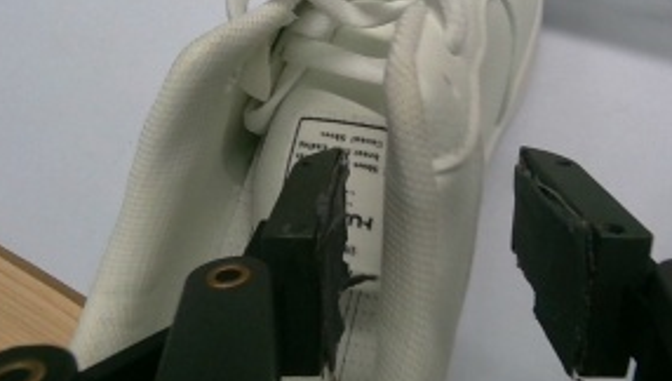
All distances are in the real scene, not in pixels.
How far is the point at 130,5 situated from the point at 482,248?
0.224 m

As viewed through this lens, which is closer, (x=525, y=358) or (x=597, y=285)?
(x=597, y=285)

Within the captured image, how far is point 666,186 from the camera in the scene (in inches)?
7.08

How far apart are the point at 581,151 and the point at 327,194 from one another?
14.5 centimetres

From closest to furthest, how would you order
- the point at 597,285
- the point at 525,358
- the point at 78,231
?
the point at 597,285, the point at 525,358, the point at 78,231

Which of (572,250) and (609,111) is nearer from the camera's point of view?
(572,250)

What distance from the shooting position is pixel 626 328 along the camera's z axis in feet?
0.229

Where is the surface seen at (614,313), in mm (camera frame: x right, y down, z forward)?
(39, 17, 69)

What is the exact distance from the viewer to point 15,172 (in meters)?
0.245

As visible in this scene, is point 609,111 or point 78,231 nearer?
point 609,111

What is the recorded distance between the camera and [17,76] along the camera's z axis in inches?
10.70

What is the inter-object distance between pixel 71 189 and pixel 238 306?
0.197 meters

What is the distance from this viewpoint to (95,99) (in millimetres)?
255

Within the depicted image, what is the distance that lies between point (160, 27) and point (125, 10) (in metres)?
0.027

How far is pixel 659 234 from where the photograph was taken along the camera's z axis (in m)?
0.174

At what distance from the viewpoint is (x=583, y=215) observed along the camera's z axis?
2.85 inches

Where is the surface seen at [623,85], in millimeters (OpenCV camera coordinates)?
(121, -44, 201)

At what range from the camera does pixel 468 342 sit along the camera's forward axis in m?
0.173

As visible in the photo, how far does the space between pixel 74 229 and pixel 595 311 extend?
0.698 feet

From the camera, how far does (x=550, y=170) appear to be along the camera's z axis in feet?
0.287

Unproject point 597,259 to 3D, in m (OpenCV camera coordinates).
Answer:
(0.036, 0.010, 0.068)

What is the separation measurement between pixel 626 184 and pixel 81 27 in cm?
27.6

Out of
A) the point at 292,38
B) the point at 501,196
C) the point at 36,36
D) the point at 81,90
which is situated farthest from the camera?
the point at 36,36
